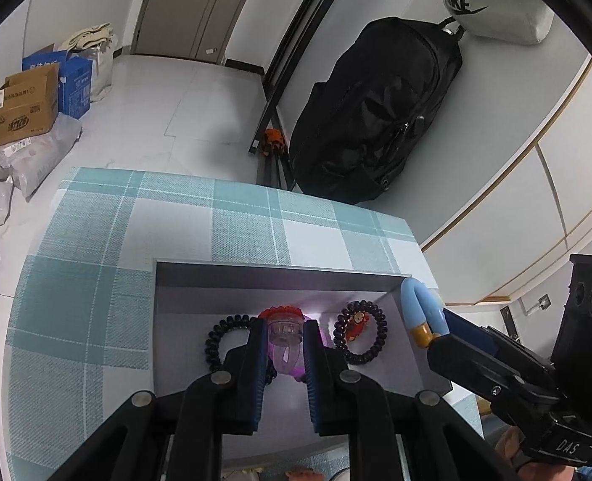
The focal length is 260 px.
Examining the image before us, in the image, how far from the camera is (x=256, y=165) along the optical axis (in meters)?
1.052

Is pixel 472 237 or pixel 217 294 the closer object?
pixel 217 294

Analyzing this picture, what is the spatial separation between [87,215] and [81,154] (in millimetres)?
869

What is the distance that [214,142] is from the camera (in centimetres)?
103.8

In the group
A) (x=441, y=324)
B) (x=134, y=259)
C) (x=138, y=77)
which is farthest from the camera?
(x=138, y=77)

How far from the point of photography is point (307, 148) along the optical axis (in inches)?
20.51

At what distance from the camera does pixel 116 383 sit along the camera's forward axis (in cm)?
10.9

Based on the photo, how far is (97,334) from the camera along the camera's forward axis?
0.394ft

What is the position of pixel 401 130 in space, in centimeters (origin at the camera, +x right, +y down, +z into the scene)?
(17.8, -18.8, 38.6)

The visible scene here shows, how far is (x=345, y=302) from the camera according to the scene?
196 mm

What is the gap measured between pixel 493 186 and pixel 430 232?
0.148 m

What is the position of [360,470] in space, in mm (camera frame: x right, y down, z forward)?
(15, 48, 38)

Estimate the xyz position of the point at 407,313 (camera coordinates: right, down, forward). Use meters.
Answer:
(0.050, 0.031, 0.105)

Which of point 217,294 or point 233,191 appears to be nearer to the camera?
point 217,294

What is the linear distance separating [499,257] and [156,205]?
2.672ft

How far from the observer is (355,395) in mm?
62

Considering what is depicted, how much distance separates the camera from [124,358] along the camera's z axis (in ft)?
0.397

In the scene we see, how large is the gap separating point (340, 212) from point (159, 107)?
123.8cm

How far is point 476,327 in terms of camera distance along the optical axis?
0.132 meters

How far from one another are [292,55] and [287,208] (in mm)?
791

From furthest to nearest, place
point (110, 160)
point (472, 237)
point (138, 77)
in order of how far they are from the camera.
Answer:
point (138, 77), point (110, 160), point (472, 237)

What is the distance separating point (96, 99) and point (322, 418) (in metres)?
1.550
